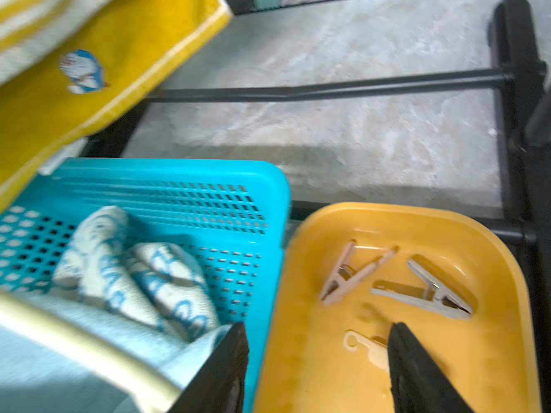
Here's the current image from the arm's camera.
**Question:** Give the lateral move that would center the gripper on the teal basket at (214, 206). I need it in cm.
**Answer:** Left by 10.0 centimetres.

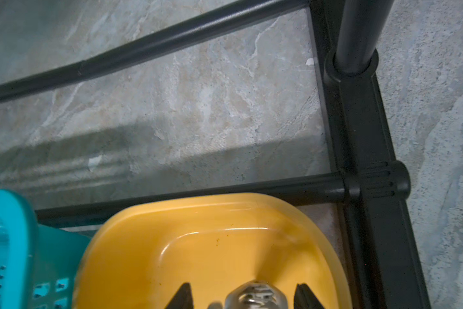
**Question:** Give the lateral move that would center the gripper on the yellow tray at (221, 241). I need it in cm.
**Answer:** Left by 1.8 centimetres.

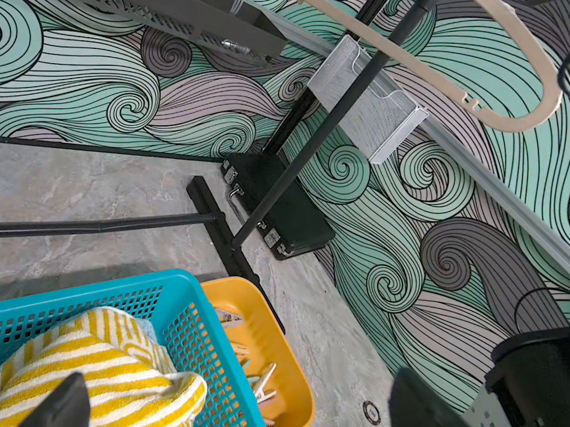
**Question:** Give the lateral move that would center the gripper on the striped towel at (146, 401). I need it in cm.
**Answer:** Left by 9.1 centimetres.

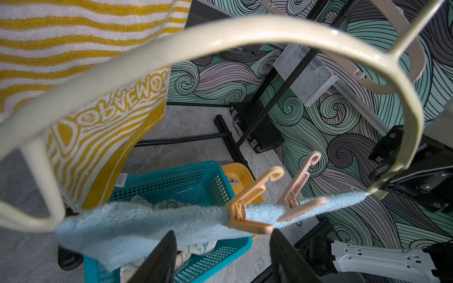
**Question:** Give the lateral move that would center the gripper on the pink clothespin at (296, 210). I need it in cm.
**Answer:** Right by 6.8 centimetres.

